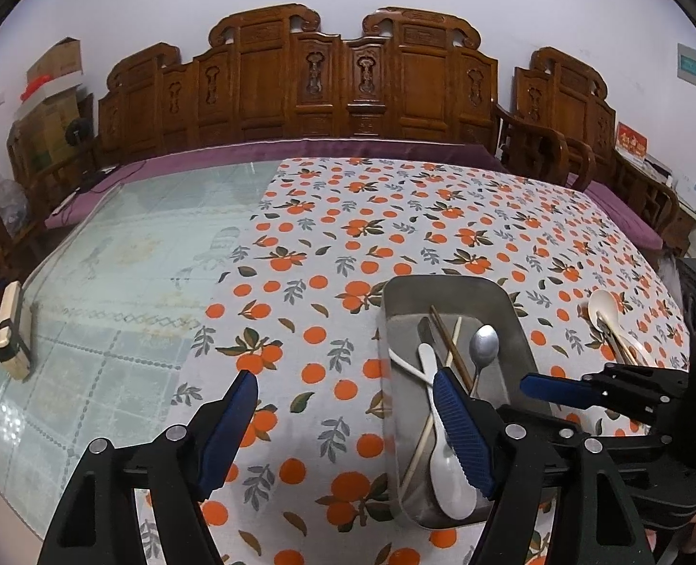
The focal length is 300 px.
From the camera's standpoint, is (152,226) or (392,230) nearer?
(392,230)

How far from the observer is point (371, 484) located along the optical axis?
0.584 ft

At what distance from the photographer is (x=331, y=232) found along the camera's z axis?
406mm

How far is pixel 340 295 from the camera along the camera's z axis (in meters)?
0.319

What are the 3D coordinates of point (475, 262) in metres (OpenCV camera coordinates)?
(0.171, -0.028, 0.368)

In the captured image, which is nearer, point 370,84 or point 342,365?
point 342,365

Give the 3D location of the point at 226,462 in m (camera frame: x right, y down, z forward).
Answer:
(-0.039, 0.057, 0.075)

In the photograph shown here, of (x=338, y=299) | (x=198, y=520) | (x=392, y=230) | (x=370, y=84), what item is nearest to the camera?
(x=198, y=520)

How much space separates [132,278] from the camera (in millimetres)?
348

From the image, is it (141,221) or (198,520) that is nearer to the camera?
(198,520)

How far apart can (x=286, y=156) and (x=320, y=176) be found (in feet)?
1.673

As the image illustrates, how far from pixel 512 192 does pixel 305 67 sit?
3.343 ft

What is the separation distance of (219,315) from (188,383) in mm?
85

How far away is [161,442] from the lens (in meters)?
0.064

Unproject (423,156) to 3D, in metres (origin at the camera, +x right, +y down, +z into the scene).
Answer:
(0.277, -0.470, 0.998)

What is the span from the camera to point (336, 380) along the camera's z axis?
244mm

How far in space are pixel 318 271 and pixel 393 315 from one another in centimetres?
10.9

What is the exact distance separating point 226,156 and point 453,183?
893 mm

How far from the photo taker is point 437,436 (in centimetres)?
19.7

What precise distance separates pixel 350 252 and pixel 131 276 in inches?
12.78

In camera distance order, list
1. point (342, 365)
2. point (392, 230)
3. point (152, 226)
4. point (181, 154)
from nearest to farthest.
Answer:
point (342, 365)
point (392, 230)
point (152, 226)
point (181, 154)

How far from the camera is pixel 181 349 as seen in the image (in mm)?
266

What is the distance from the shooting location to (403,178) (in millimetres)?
556
